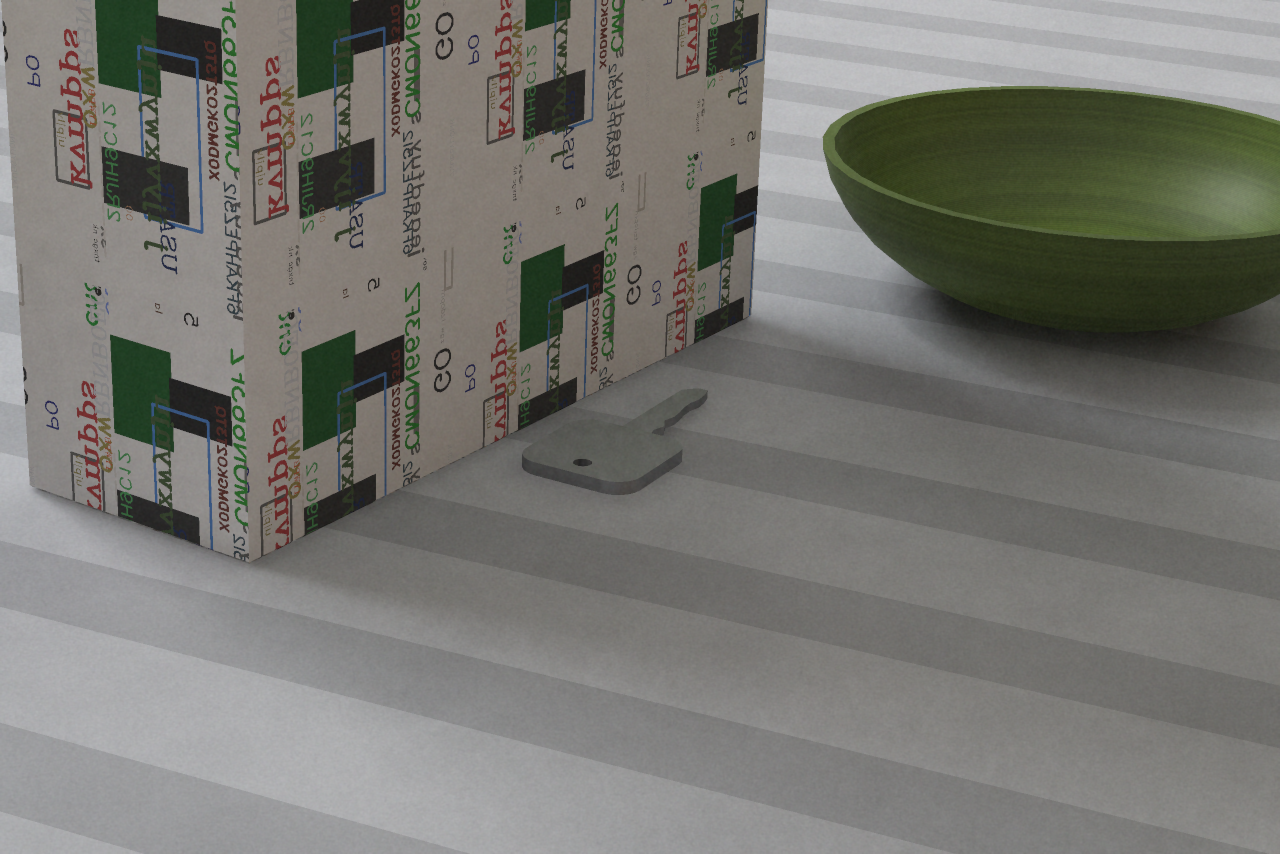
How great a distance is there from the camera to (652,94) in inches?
22.55

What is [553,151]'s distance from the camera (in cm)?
54.6

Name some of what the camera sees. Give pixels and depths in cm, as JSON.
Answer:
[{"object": "key", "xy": [614, 449], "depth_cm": 54.6}]

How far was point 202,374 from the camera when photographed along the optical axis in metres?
0.486

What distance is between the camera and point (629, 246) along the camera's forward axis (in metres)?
0.580

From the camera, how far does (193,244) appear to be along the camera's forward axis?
477 millimetres

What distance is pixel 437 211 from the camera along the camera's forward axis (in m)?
0.517

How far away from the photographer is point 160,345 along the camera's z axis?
490 mm

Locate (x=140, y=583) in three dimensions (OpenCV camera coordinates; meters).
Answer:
(-0.093, 0.029, 0.486)

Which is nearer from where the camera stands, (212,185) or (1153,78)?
(212,185)

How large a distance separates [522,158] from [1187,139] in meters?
0.236

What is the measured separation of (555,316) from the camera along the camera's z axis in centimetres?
56.2

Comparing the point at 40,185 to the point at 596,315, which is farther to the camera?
the point at 596,315

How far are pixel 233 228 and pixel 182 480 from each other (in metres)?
0.056

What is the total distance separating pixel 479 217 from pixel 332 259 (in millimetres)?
46

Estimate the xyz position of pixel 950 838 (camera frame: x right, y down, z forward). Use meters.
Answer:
(0.049, 0.065, 0.411)

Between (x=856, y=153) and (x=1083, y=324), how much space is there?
3.46 inches

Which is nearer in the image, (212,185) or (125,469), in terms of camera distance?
(212,185)
